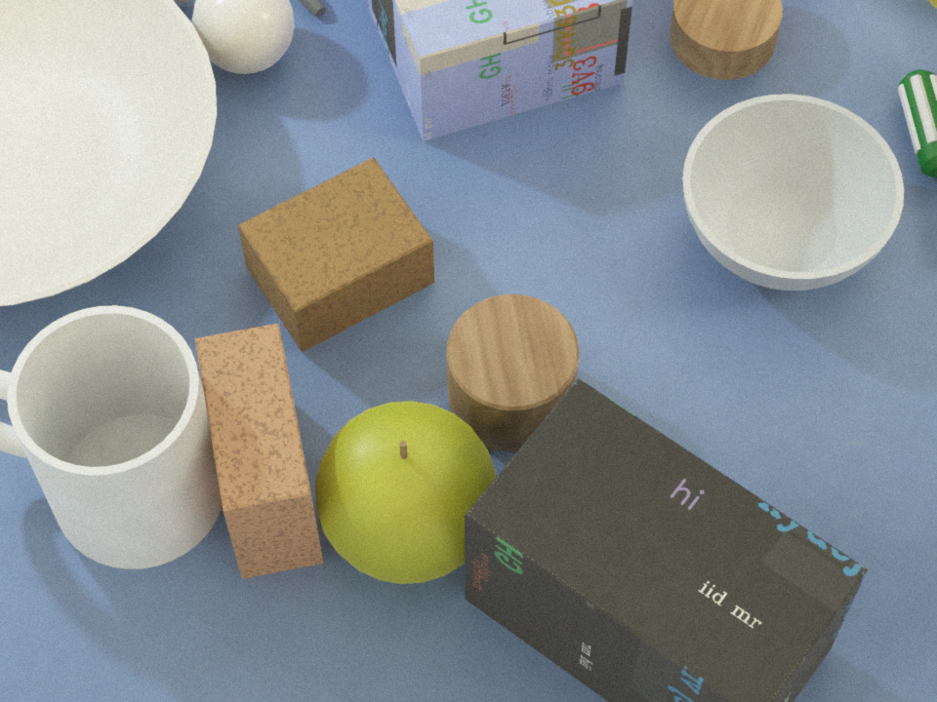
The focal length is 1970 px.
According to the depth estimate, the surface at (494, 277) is 31.4 in from the camera.
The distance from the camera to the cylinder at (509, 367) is 29.0 in.
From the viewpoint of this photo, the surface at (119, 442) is 29.9 in away.
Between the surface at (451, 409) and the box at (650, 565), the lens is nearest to the box at (650, 565).
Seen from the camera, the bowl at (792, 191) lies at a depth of 32.0 in.
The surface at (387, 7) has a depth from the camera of 32.0 in.
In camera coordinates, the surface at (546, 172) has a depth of 32.4 in.
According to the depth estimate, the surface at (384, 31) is 33.1 in from the camera.
